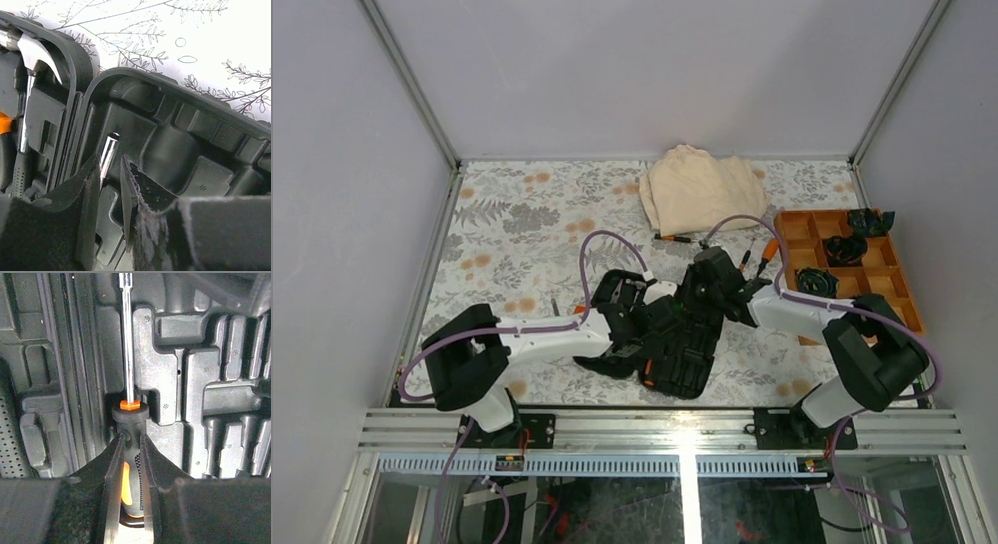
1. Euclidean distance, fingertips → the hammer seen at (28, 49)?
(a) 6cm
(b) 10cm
(b)
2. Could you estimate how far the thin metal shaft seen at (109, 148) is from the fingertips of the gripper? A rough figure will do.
1cm
